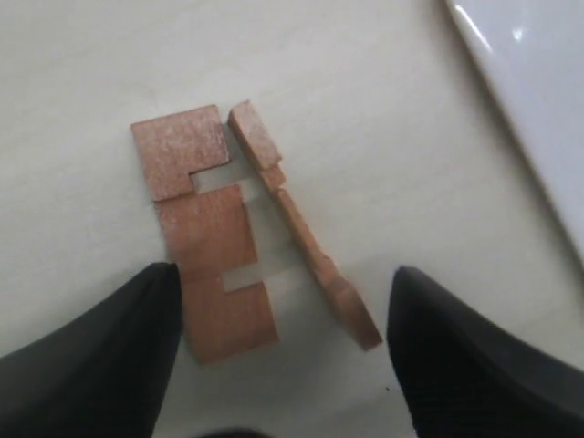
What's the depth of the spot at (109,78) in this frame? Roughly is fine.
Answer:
Roughly 13 centimetres
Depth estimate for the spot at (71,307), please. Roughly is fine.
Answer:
Roughly 13 centimetres
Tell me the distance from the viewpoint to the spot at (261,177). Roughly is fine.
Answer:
Roughly 13 centimetres
